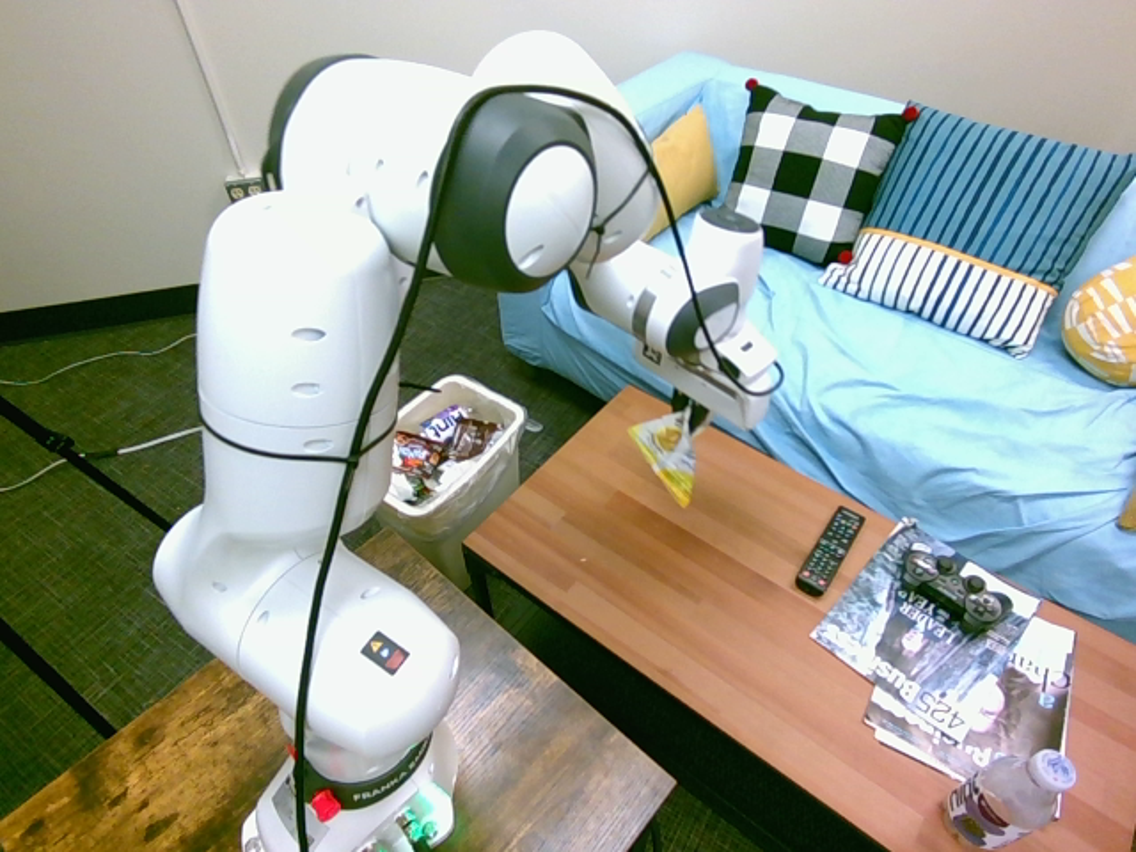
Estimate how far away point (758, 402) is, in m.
0.841
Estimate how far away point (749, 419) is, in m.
0.852
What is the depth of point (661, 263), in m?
0.738
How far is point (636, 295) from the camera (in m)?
0.732
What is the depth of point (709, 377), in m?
0.877
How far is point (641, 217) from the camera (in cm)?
52.1
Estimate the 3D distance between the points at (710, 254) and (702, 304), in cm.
6.0
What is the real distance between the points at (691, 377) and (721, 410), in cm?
5.9
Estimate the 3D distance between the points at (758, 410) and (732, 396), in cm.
3.7
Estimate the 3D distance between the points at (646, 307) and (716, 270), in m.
0.082
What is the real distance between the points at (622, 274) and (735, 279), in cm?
12.3
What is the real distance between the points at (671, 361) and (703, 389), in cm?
5.8
